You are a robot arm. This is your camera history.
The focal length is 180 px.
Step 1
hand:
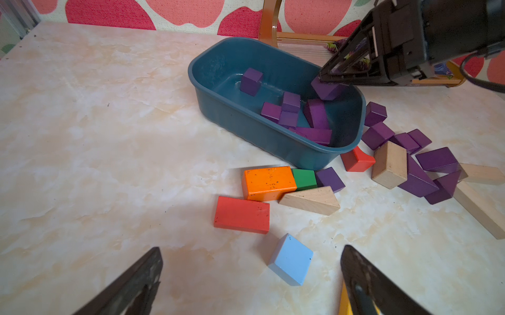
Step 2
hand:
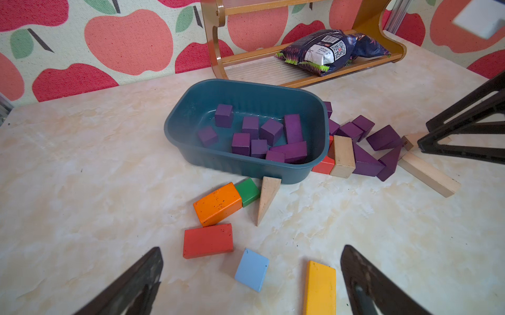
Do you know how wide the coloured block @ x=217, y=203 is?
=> 3.6 centimeters
